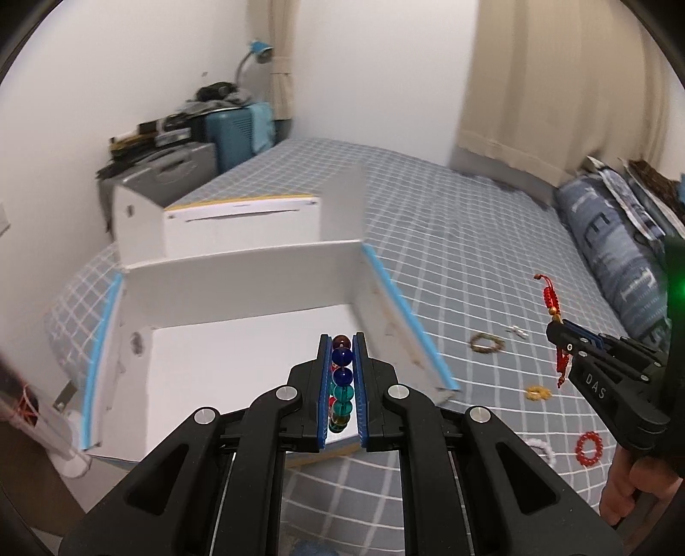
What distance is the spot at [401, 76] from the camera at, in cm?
approx. 91.7 cm
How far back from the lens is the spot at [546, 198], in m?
approx. 0.999 m
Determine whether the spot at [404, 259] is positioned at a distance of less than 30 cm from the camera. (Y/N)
N
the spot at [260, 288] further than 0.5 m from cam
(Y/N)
N
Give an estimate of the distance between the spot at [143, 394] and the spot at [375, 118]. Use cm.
approx. 132.0 cm
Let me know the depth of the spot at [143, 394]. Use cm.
approx. 24.4 cm
